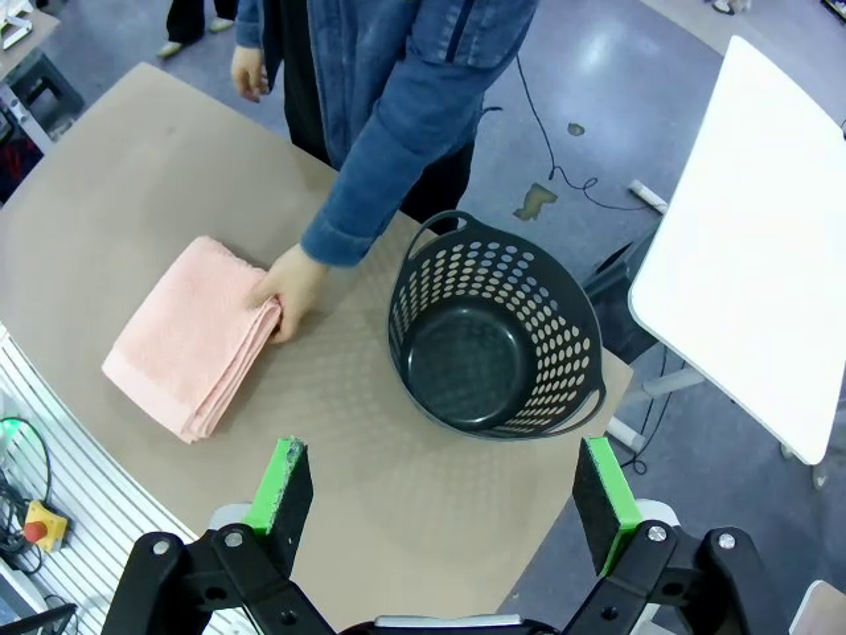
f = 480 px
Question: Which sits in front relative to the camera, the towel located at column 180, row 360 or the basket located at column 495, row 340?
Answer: The towel, by the look of it.

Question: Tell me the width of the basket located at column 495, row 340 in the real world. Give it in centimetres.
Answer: Best guess: 26.1cm.

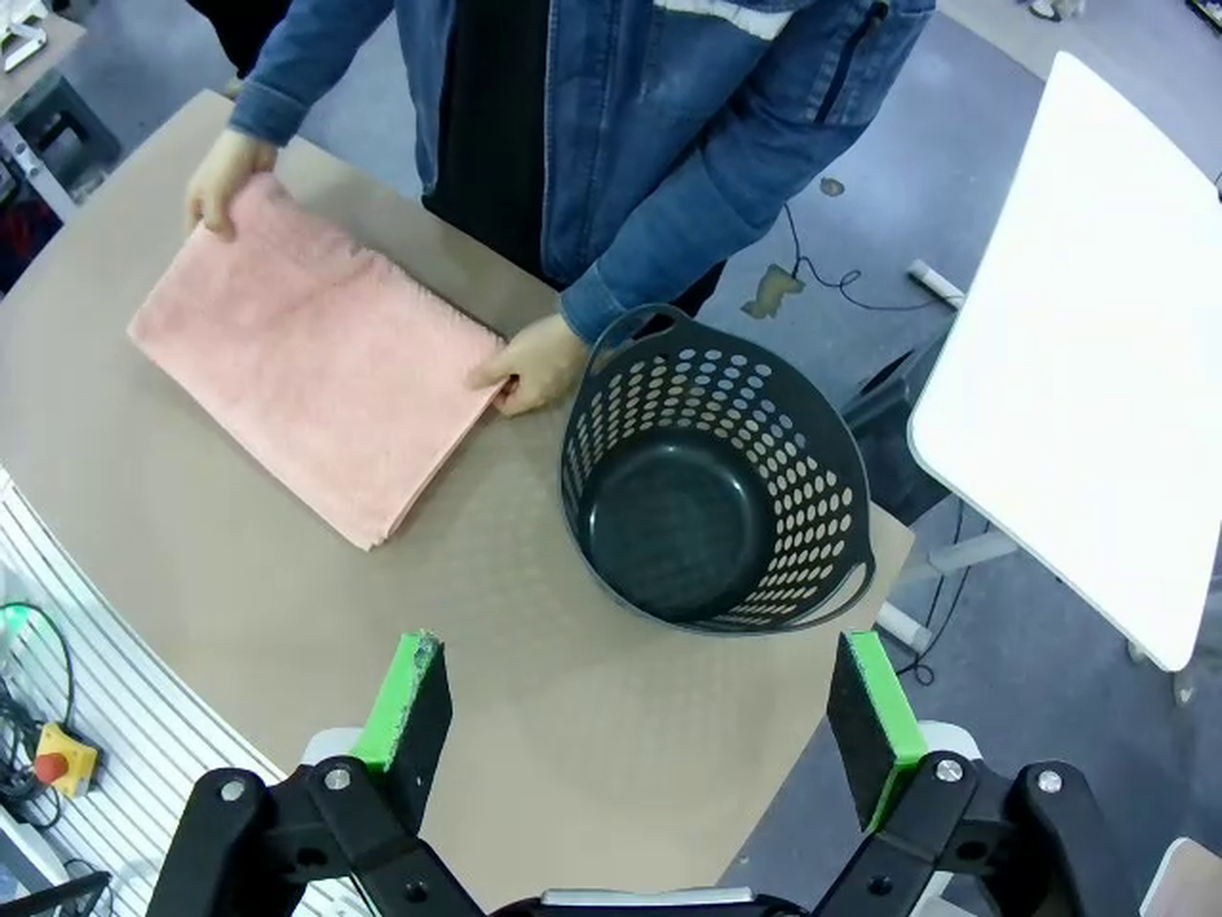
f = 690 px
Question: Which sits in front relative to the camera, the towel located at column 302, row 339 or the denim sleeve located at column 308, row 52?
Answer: The denim sleeve, by the look of it.

